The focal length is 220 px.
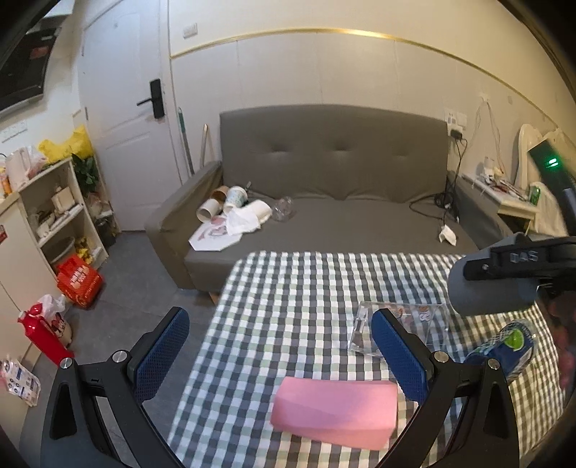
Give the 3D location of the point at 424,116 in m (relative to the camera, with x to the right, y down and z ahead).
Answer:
(0.723, -0.649, 0.781)

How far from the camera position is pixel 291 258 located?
0.363m

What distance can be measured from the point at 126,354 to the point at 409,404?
247 millimetres

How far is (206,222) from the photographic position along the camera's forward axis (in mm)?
907

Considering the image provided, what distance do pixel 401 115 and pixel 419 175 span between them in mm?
310

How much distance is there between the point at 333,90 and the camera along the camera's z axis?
860mm

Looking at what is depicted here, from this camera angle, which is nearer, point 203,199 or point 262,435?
point 262,435

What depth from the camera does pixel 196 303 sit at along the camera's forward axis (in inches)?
37.71

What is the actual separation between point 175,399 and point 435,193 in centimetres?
146.8

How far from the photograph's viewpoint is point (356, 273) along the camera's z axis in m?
0.324

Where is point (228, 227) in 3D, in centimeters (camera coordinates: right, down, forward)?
(-20.1, -7.6, 85.2)

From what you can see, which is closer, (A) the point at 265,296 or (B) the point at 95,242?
(A) the point at 265,296

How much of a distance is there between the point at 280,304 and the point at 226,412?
158mm

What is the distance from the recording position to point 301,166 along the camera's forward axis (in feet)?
3.240

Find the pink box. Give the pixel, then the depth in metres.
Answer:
[335,407], 0.130 metres

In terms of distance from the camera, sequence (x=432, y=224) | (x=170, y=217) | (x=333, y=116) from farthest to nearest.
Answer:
(x=333, y=116) → (x=432, y=224) → (x=170, y=217)

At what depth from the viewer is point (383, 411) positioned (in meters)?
0.116

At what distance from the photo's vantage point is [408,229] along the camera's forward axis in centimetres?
76.7
